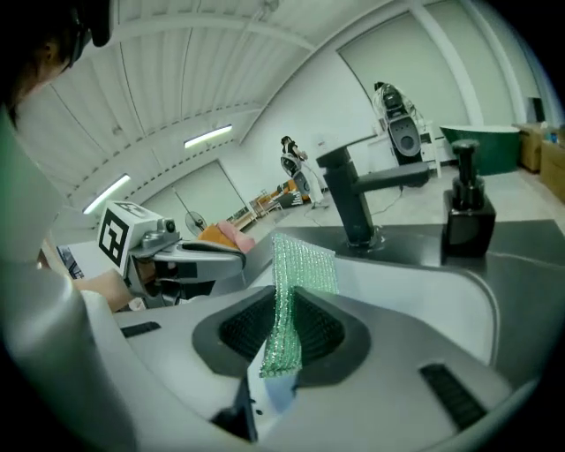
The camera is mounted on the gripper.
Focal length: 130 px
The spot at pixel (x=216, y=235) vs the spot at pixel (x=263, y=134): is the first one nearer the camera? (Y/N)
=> Y
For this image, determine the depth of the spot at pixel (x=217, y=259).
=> 0.138 m
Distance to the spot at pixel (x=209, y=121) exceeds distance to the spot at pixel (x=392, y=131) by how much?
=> 1.027 m
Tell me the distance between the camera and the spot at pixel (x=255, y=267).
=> 0.380 m
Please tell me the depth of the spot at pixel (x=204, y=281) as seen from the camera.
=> 0.130 m
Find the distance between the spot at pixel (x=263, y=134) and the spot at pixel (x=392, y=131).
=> 3.329 m
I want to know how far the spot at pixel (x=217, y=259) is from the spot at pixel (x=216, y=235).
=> 1.484 m
